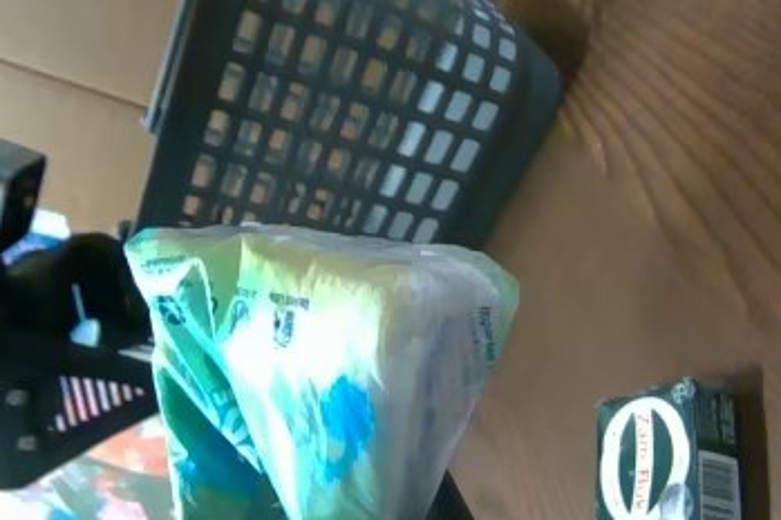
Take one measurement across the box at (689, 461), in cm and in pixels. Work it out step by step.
Physical size ≈ 6.3 cm
Edges: (598, 461), (739, 461)
Apparent size = 739 − 598 = 141 px
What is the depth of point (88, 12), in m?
0.909
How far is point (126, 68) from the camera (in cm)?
94.4
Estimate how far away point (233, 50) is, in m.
0.484
